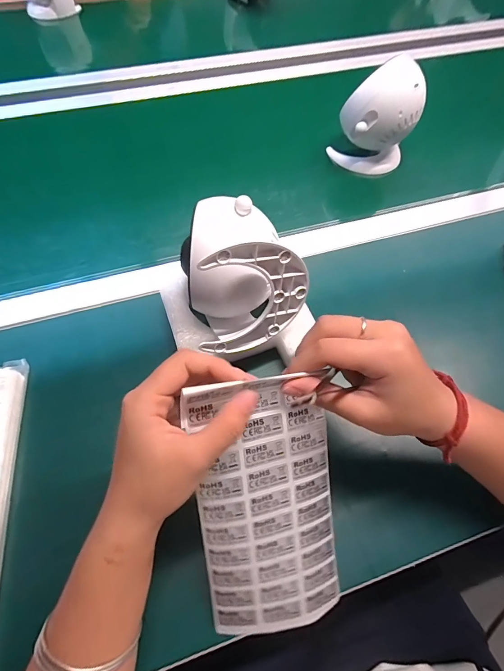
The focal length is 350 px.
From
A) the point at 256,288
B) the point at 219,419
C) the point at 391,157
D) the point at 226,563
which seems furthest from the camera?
the point at 391,157

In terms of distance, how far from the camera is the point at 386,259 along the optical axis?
0.671m

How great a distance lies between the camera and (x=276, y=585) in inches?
10.49

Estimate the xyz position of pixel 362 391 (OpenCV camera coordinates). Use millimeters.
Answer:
(73, 37, 232)

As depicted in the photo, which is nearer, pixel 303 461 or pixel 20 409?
pixel 303 461

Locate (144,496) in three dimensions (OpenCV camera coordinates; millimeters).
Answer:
(-66, 99, 216)

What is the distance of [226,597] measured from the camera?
265 mm

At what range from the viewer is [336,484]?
33.2cm

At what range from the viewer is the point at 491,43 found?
0.994 m

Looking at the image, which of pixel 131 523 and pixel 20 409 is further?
pixel 20 409

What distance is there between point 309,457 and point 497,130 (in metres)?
1.465

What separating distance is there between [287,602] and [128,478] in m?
0.166

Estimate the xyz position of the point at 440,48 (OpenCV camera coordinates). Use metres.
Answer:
(0.555, -0.845, 1.030)

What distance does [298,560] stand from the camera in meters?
0.268

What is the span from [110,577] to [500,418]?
29.0cm

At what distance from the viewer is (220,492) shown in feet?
0.802

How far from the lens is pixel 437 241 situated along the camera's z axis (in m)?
0.596

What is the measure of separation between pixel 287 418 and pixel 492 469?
159 millimetres

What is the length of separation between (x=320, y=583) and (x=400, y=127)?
1.811 ft

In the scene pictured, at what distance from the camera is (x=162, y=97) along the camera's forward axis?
0.706 m

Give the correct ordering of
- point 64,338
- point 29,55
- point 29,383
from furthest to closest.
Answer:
point 29,55 > point 64,338 > point 29,383

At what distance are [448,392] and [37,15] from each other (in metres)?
1.141

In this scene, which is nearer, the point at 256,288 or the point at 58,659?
the point at 58,659
